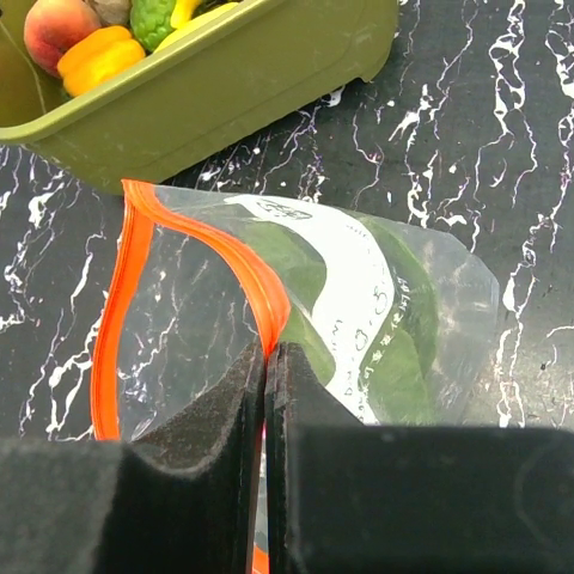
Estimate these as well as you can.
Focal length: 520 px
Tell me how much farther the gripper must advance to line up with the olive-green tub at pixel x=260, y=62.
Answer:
About 31.4 cm, forward only.
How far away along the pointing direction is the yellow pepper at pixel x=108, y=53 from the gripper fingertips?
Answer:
Close to 40.4 cm.
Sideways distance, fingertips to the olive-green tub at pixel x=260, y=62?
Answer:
1.5 cm to the left.
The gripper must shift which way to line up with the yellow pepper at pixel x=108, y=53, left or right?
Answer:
From what I can see, left.
